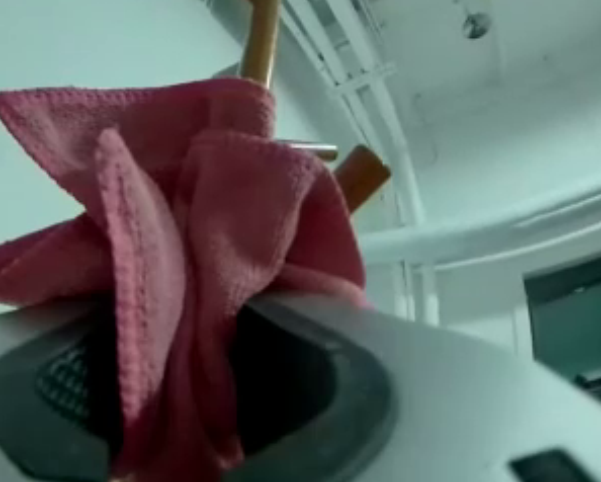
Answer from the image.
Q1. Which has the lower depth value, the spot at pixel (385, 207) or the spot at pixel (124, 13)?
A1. The spot at pixel (124, 13).

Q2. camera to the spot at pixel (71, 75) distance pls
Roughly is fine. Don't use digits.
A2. Fifty-one centimetres.

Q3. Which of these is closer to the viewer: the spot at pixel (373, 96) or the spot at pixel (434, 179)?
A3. The spot at pixel (373, 96).

